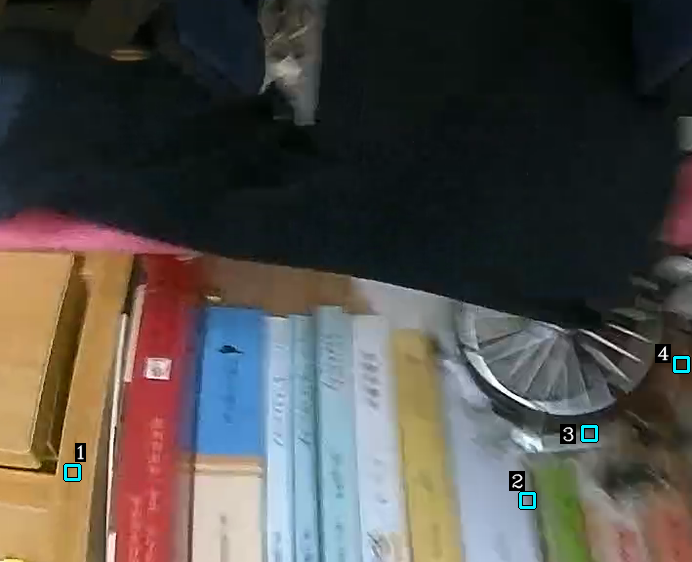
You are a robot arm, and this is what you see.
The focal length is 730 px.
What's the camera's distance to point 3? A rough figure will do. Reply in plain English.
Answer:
The z-distance from the camera to point 3 is 21 cm.
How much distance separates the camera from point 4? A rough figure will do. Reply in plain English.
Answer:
The camera sees point 4 at a depth of 22 cm.
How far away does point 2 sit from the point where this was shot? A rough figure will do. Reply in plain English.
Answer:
The distance between the lens and point 2 is 22 cm.
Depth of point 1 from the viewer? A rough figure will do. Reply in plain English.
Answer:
Point 1 lies at roughly 18 cm from the camera.
